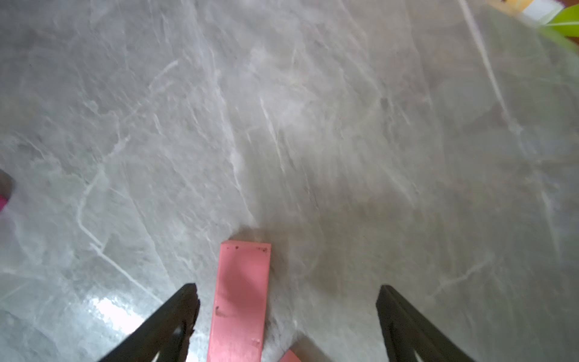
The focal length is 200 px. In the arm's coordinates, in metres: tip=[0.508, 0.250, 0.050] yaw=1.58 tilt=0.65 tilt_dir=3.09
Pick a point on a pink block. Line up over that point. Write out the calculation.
Pink block: pixel (241, 301)
Going straight down, the gripper lands at: (286, 277)
Gap right in the image ~ -0.025 m
Gap up in the image ~ -0.008 m
Image right, in the arm's axes = (cos(yaw), sin(yaw)) = (cos(1.58), sin(1.58)) = (-0.009, 1.000)
Image up, in the arm's axes = (-sin(yaw), cos(yaw)) = (-1.000, -0.009)
Move = gap right * image right + gap up * image up = -0.025 * (-0.009, 1.000) + (-0.008) * (-1.000, -0.009) = (0.008, -0.025) m
Target = tip + move = (0.508, 0.250) + (0.008, -0.025) = (0.516, 0.225) m
Distance to move = sqrt(0.008**2 + (-0.025)**2) = 0.026 m
Lined up already (within 0.02 m)? 0.026 >= 0.02, so no
